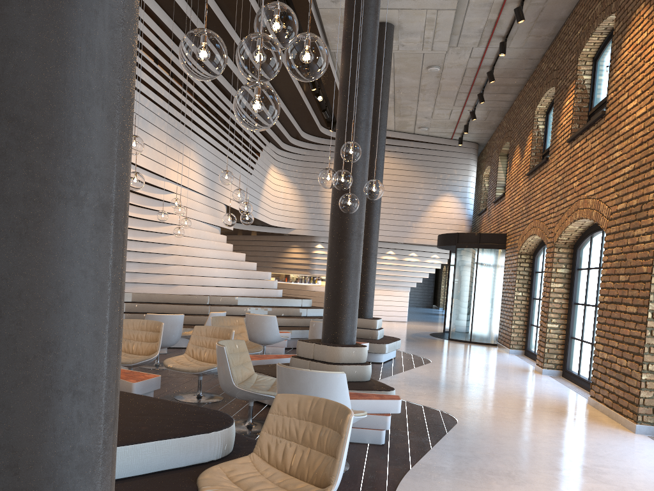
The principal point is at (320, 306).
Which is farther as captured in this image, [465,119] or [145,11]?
[465,119]

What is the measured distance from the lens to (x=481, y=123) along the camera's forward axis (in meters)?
16.2

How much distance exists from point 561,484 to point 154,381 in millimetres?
3547

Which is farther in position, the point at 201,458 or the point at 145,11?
the point at 145,11

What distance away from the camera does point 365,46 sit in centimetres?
579

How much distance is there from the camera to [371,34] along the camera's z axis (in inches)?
229

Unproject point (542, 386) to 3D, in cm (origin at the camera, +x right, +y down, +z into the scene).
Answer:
(333, 120, 844)

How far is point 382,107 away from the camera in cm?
1013

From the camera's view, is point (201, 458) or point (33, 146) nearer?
point (33, 146)

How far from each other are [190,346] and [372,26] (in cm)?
393

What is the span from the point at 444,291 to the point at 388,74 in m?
21.1

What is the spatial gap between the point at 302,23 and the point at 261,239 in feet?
33.0

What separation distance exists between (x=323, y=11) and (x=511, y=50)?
399 centimetres

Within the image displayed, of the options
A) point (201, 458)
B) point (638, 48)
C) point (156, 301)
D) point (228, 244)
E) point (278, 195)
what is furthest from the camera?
point (278, 195)

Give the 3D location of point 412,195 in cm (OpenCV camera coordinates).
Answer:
(298, -361, 1830)

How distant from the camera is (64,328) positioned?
0.70 meters

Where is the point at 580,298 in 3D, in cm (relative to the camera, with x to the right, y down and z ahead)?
(421, -13, 911)

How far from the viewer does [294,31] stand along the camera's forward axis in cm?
211

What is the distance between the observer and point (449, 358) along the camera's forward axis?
1097 centimetres

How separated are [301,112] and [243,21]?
17.4 ft

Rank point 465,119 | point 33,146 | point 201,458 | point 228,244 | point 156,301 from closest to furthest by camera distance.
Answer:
point 33,146 → point 201,458 → point 156,301 → point 228,244 → point 465,119

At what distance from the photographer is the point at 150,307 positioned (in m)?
9.95

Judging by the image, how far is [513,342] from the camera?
12.4 meters
